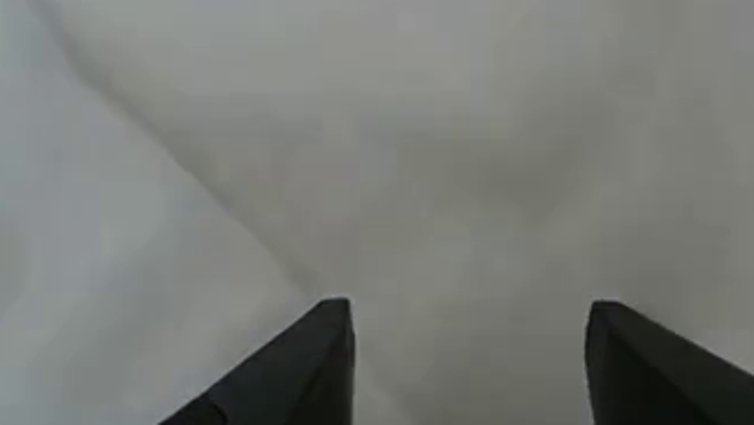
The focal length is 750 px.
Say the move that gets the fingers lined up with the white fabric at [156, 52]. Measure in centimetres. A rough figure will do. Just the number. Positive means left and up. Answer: (6, 3)
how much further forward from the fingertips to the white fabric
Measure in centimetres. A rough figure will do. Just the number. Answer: 6
